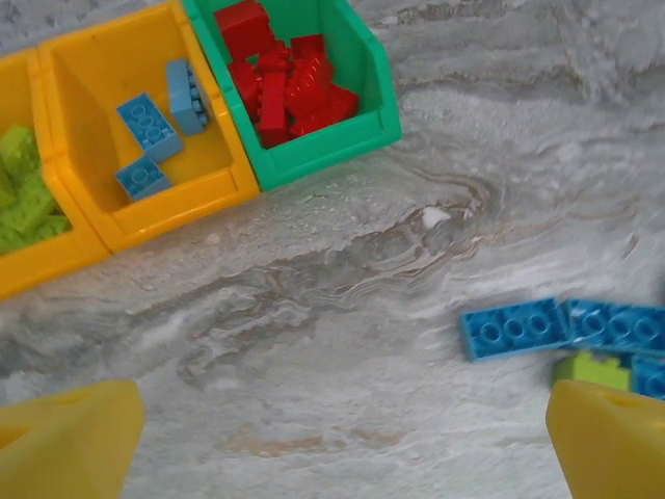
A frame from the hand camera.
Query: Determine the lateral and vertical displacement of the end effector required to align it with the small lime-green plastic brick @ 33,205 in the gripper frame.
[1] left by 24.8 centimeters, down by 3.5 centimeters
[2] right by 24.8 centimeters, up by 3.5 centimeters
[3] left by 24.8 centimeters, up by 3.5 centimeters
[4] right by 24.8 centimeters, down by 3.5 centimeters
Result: 1
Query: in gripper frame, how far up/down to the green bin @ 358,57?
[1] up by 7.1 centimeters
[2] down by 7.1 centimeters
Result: 1
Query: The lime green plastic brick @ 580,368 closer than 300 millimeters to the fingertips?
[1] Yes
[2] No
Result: 1
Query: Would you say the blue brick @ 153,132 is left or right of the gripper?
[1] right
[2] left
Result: 2
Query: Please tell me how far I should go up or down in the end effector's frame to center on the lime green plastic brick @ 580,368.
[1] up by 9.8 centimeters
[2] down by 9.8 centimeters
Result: 2
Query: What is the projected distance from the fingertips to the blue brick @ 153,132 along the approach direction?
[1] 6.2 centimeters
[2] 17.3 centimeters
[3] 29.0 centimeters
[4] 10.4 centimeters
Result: 3
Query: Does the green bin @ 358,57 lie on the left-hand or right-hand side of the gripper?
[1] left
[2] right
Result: 2
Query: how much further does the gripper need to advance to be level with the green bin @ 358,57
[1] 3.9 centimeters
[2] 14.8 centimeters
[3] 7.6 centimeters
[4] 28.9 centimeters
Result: 4
